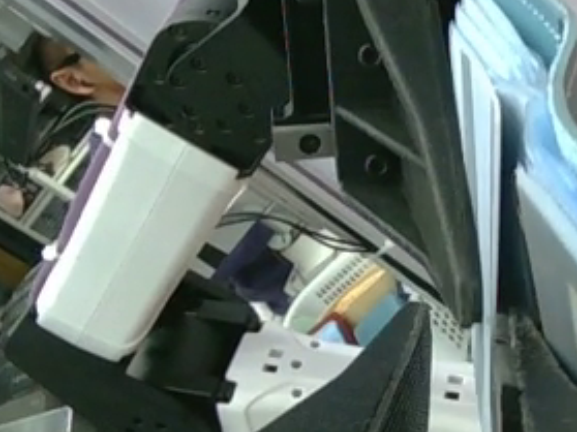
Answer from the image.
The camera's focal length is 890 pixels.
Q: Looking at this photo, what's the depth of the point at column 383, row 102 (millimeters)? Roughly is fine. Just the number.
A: 221
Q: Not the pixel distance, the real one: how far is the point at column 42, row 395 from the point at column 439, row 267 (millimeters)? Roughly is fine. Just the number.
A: 595
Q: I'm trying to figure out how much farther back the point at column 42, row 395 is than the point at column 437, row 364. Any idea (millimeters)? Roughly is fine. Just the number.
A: 253
